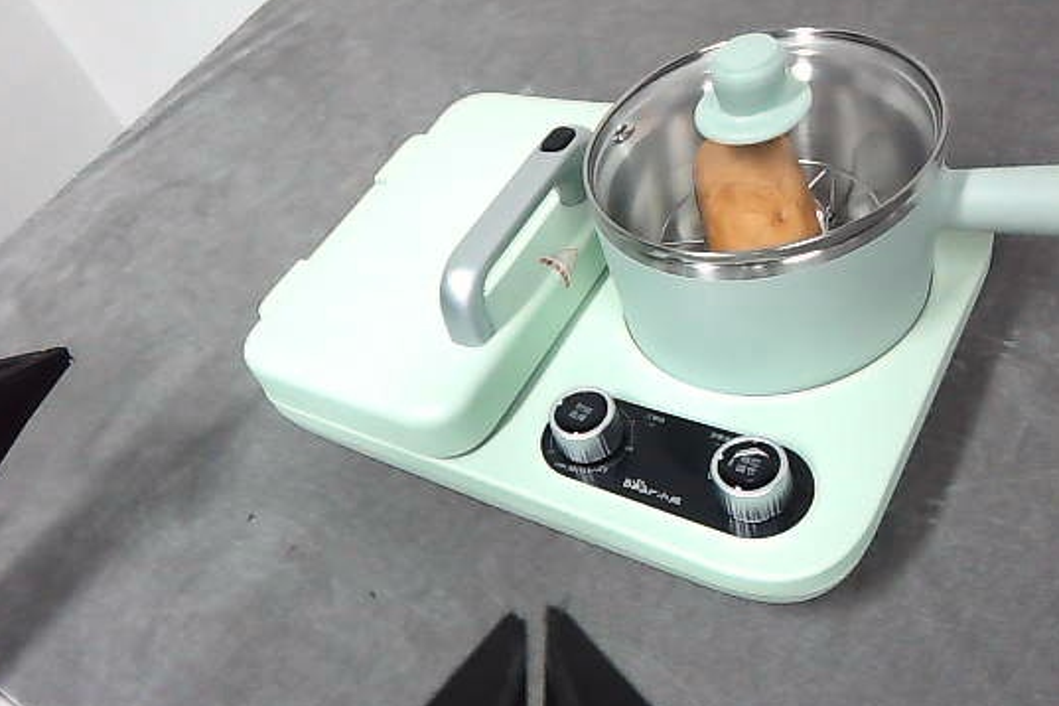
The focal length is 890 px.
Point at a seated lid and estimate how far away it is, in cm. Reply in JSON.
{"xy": [764, 129], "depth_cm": 37.4}
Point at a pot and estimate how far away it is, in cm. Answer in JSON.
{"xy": [783, 294], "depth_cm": 36.9}
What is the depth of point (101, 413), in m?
0.648
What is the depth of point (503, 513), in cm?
49.3
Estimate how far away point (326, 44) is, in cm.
90.8
